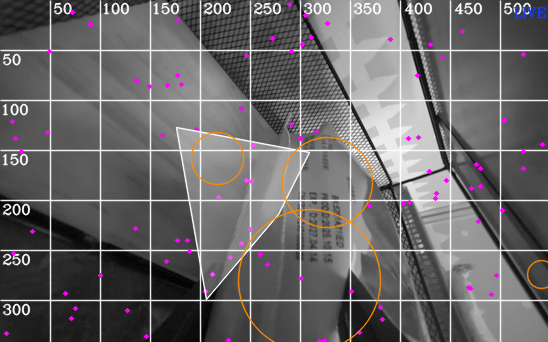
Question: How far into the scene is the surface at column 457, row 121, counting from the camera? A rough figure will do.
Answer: approx. 15 cm

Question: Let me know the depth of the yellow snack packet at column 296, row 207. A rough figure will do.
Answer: approx. 9 cm

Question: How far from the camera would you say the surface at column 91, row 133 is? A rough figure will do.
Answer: approx. 8 cm

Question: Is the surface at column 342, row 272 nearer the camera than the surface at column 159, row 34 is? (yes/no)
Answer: yes

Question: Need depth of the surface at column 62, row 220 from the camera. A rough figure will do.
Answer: approx. 7 cm

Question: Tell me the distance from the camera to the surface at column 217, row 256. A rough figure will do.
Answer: approx. 11 cm

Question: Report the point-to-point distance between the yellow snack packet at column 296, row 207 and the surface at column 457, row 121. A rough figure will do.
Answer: approx. 15 cm

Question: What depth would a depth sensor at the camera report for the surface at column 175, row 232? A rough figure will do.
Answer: approx. 10 cm

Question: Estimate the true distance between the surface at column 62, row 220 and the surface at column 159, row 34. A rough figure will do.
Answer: approx. 12 cm

